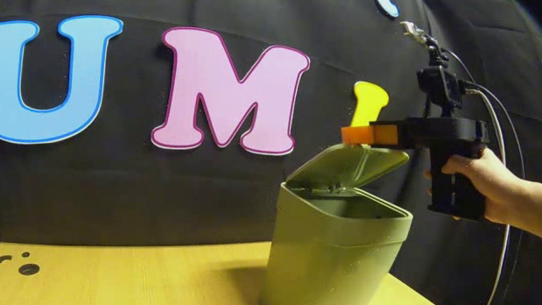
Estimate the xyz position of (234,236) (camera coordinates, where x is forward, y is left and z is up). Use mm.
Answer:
(734, 95, -258)

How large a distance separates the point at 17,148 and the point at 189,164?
1.271 feet

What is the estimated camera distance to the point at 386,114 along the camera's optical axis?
2.693 feet

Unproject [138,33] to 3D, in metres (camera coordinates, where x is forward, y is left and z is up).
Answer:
(0.475, 0.232, 0.283)

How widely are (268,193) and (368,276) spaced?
1.222 ft

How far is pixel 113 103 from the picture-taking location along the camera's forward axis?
0.488 metres

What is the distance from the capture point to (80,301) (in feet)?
1.226

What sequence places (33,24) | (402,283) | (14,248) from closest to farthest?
1. (33,24)
2. (14,248)
3. (402,283)

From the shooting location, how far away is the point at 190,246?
2.297 ft

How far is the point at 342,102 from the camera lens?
2.418 ft

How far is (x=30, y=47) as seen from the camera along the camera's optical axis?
0.357 metres

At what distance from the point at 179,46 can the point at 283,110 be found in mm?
284

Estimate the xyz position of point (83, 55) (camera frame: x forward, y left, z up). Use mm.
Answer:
(422, 327, 231)

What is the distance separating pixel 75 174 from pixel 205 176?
297mm

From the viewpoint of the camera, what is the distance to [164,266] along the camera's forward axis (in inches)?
22.92

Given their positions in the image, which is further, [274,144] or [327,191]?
[274,144]

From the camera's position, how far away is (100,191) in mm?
532

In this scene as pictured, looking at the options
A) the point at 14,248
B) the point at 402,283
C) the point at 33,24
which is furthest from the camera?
the point at 402,283

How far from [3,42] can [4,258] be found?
595 millimetres

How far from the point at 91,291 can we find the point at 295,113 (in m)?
0.652

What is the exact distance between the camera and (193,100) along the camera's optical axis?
1.862 ft

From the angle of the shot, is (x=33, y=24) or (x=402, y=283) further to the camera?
(x=402, y=283)

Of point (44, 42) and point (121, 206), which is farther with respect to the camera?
point (121, 206)
